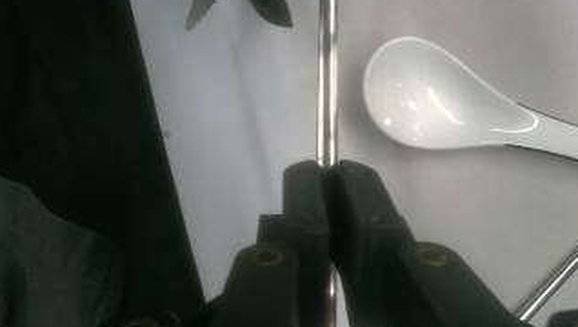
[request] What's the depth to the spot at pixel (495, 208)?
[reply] 17.3 cm
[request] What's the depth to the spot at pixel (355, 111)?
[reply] 17.4 cm
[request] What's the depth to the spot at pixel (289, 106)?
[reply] 17.4 cm
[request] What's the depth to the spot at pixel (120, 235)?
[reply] 23.0 cm
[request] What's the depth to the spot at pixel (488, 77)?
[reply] 17.5 cm
